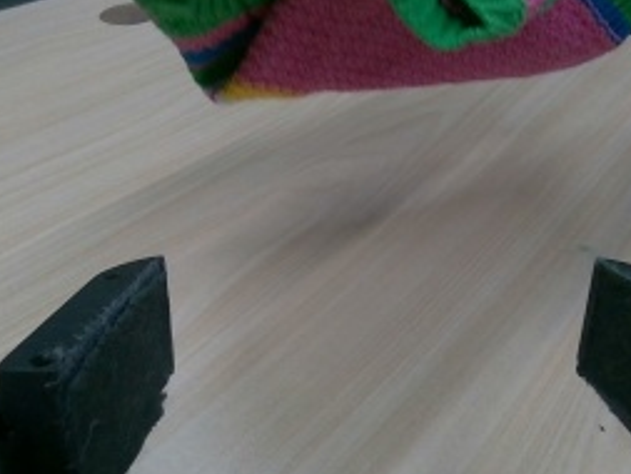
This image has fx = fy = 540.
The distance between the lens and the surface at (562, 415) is 19.0cm.
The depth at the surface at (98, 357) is 7.1cm.
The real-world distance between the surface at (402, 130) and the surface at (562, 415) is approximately 19.1cm.
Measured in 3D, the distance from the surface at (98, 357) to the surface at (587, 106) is 36.0cm.
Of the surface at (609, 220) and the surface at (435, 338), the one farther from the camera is the surface at (609, 220).
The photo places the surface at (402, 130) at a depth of 32.7cm.
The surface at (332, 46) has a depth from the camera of 18.9cm.
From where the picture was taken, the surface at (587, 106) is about 34.9cm away.
